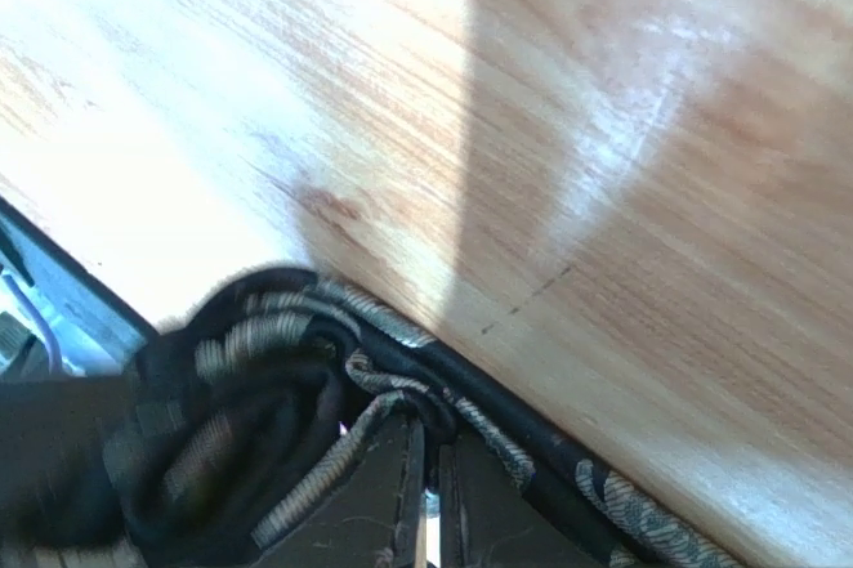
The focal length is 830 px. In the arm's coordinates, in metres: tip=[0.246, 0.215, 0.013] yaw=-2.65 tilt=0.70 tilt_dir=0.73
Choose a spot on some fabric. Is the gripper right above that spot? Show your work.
Fabric: at (273, 385)
Spot straight below the gripper: (462, 406)
Gap right in the image ≈ -0.027 m
Gap up in the image ≈ 0.007 m
Image right, in the arm's axes = (cos(yaw), sin(yaw)) = (cos(-2.65), sin(-2.65)) = (-0.882, -0.472)
Image up, in the arm's axes = (-sin(yaw), cos(yaw)) = (0.472, -0.882)
Move = gap right × image right + gap up × image up = -0.027 × (-0.882, -0.472) + 0.007 × (0.472, -0.882) = (0.027, 0.007) m
New position = tip + move = (0.246, 0.215) + (0.027, 0.007) = (0.273, 0.222) m
Distance to move = √(0.027² + 0.007²) = 0.028 m
Lined up (within 0.02 m)? 0.028 ≥ 0.02, so no
